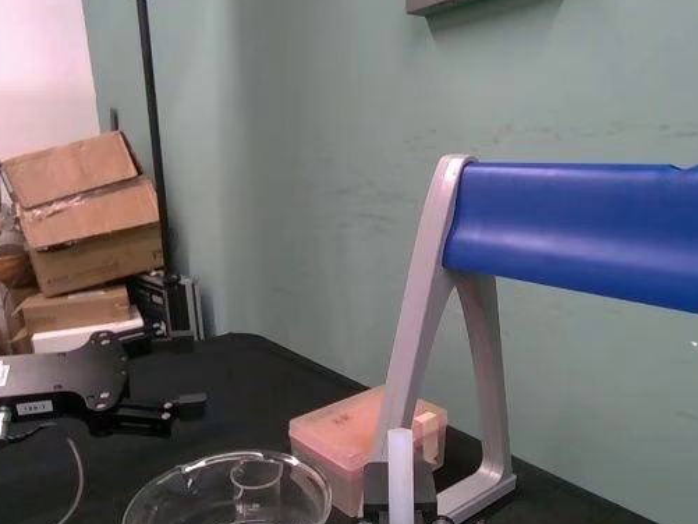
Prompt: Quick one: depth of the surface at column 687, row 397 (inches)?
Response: 24.5 in

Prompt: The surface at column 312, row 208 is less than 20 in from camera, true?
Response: no

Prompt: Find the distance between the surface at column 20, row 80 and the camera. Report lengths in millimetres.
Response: 2257 mm

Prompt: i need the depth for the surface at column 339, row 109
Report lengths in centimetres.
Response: 106.7 cm

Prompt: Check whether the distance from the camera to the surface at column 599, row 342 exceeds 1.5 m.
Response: no

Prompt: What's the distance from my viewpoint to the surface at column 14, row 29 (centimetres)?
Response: 222.2 cm

